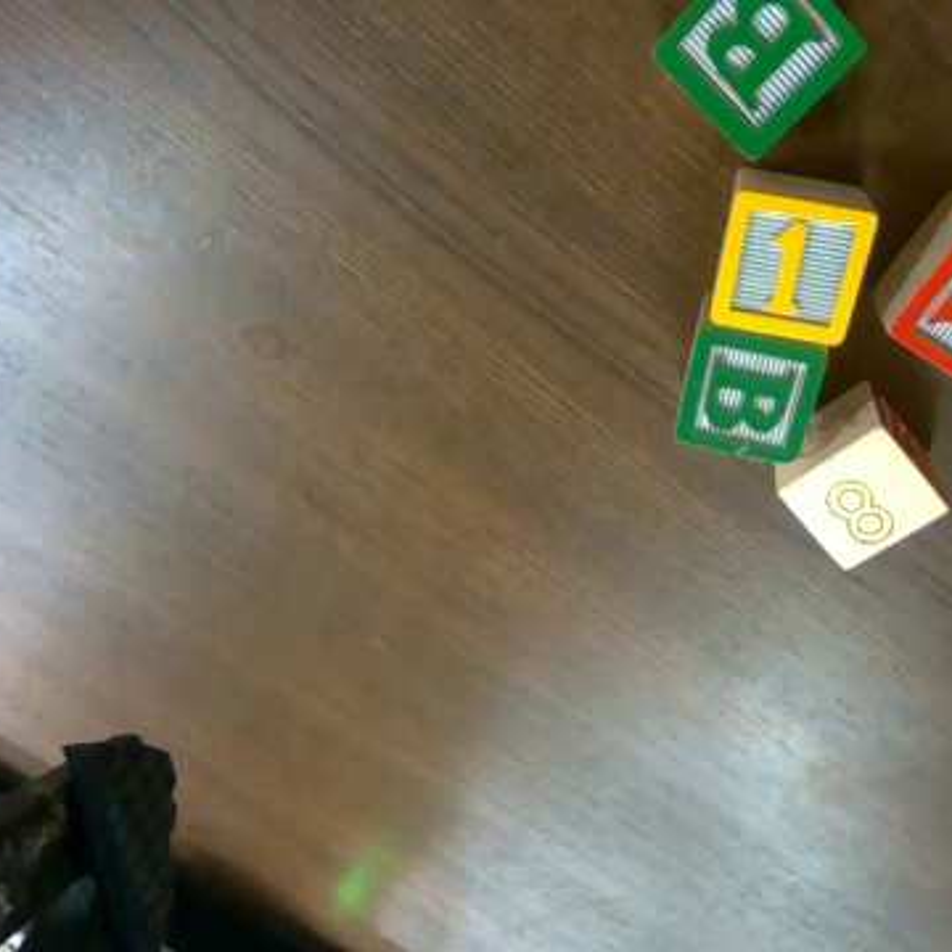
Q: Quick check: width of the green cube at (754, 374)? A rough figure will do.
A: Around 3 centimetres.
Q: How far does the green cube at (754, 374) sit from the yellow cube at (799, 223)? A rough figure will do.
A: Around 3 centimetres.
